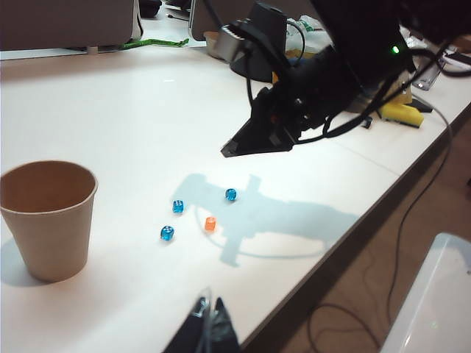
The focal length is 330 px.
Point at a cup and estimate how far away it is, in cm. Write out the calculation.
Location: (46, 196)
Endpoints: (48, 160), (48, 281)
Size in the image = 281 - 160 = 121 px
True size ≈ 10.9 cm
Depth = focal length · true size / size in the image = 330 · 10.9 / 121 = 29.7 cm
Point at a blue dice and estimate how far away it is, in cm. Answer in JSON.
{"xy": [167, 231], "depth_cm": 37.5}
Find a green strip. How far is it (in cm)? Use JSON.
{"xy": [148, 42], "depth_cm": 95.1}
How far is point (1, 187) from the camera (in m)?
0.264
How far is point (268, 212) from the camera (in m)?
0.458
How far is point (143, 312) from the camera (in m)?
0.302
